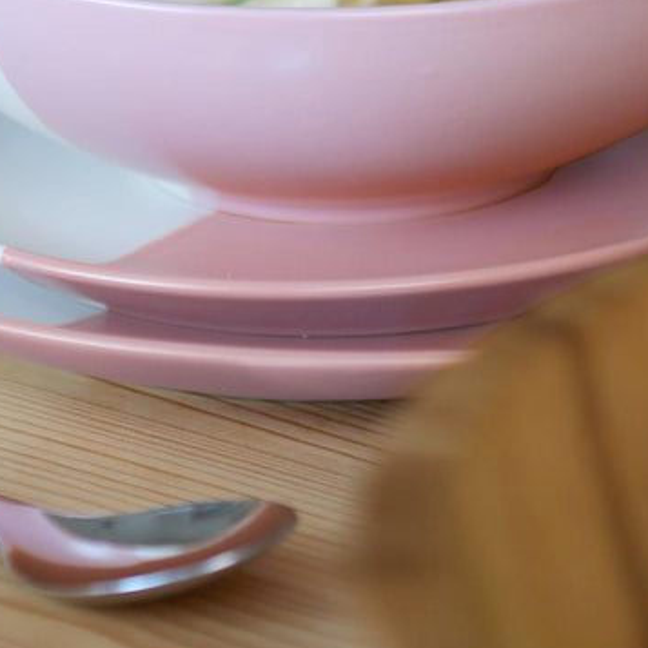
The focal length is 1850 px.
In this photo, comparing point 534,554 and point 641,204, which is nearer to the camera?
point 534,554

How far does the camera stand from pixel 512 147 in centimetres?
53

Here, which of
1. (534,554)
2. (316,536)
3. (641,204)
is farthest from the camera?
(641,204)

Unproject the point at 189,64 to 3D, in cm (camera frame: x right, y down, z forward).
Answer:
(-4, -7, 50)

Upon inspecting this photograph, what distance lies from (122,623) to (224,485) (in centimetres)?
6

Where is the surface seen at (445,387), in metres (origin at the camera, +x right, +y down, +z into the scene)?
(0.02, 0.01, 0.29)

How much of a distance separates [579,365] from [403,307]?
0.21 metres

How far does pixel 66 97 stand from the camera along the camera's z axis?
54cm

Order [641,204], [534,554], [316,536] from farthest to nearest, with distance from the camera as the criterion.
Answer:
[641,204] → [316,536] → [534,554]

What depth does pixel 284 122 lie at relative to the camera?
0.52 meters

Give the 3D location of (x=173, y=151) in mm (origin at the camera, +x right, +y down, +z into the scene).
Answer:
(-44, -50, 539)

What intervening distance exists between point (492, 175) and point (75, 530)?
0.17 meters

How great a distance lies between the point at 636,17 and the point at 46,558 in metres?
0.22

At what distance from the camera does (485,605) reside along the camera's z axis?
0.26 metres

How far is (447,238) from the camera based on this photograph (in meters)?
0.55

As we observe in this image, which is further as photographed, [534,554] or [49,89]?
[49,89]

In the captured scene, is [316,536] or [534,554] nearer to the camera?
[534,554]

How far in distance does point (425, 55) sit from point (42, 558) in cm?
17

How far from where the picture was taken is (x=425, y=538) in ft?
0.84

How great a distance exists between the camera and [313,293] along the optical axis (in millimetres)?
505

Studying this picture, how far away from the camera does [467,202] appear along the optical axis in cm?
57

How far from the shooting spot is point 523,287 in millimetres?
521

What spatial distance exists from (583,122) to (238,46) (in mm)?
107
